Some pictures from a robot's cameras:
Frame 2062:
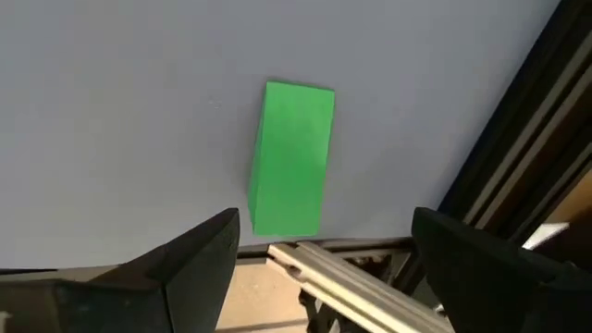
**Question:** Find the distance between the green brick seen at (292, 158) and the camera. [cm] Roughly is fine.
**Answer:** 14 cm

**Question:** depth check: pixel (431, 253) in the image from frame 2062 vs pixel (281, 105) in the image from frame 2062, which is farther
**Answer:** pixel (281, 105) in the image from frame 2062

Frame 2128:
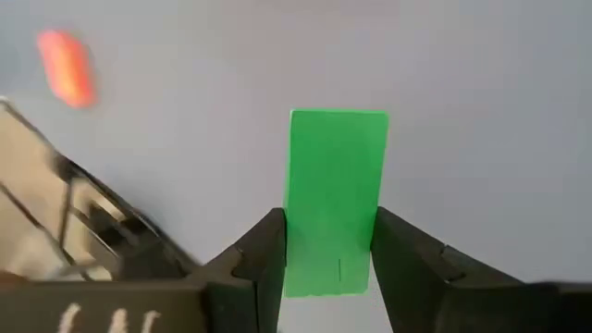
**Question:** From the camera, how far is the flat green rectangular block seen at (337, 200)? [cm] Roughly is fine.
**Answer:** 9 cm

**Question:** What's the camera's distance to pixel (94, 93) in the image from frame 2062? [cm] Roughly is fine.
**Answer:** 12 cm

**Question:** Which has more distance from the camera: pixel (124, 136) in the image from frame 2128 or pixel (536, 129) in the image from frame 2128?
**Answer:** pixel (124, 136) in the image from frame 2128

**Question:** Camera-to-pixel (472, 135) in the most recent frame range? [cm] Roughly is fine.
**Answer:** 17 cm

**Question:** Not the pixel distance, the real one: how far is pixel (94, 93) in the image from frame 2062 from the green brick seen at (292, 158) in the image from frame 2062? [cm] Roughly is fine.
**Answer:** 8 cm

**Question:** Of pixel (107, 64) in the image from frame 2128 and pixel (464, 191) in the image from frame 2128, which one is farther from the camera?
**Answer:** pixel (107, 64) in the image from frame 2128

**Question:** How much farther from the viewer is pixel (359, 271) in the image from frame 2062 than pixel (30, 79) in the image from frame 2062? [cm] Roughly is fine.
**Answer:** 9 cm

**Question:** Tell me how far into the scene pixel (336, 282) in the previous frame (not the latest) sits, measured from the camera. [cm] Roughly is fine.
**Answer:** 19 cm

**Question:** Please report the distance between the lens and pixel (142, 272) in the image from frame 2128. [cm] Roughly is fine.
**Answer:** 27 cm

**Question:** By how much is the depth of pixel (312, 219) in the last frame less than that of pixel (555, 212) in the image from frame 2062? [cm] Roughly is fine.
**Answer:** 12 cm

